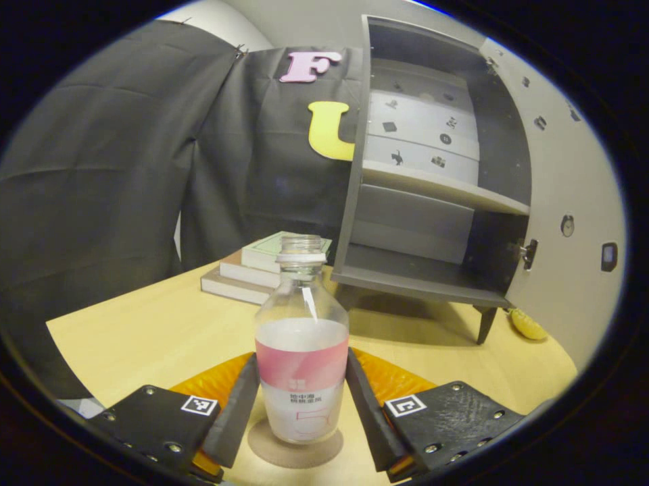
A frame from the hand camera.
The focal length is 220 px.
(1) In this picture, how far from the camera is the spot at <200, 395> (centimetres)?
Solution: About 6.9 cm
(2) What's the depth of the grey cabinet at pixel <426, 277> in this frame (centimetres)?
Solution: About 40.2 cm
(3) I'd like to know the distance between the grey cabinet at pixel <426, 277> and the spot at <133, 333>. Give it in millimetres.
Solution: About 577 mm
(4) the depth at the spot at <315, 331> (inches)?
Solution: About 4.2 in
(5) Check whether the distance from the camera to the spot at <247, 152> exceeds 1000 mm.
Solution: No
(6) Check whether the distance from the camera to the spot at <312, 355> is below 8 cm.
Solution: No
